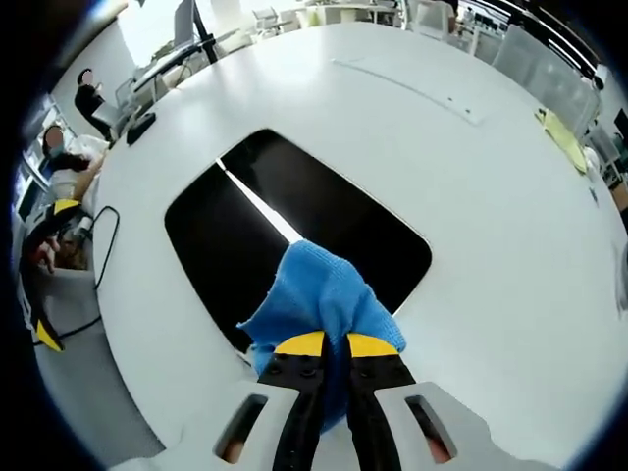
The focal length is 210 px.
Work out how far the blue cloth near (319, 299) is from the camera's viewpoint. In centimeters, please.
approximately 11.4 centimeters
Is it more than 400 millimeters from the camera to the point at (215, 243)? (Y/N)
N
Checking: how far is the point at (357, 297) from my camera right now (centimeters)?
approximately 11.5 centimeters
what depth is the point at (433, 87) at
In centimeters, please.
approximately 24.4 centimeters
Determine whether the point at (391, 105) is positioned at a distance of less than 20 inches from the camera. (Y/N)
Y
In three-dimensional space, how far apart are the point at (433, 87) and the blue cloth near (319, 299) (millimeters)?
approximately 366 millimeters
